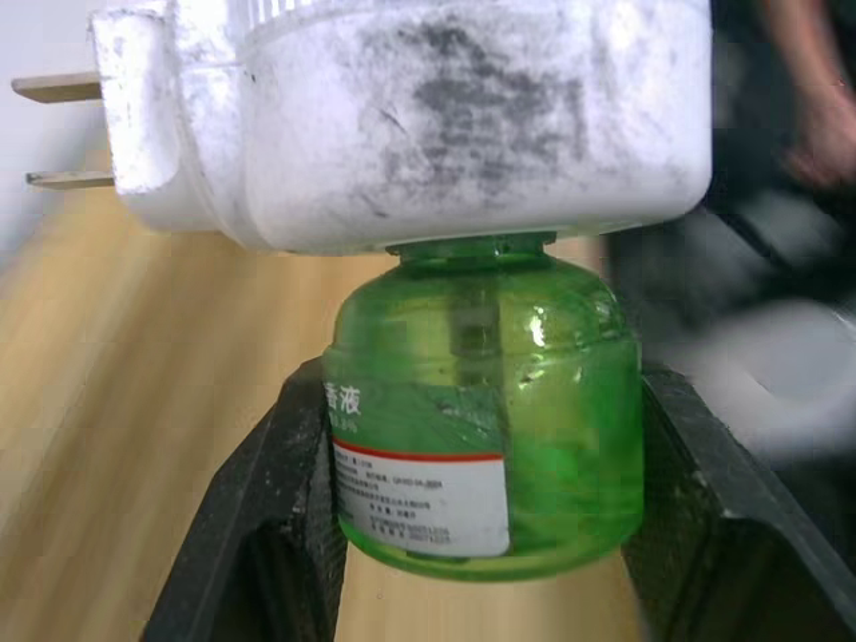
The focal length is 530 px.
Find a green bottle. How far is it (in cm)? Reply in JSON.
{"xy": [486, 403], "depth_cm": 6.0}
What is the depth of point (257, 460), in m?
0.064
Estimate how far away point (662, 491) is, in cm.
6.6
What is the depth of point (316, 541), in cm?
6.2
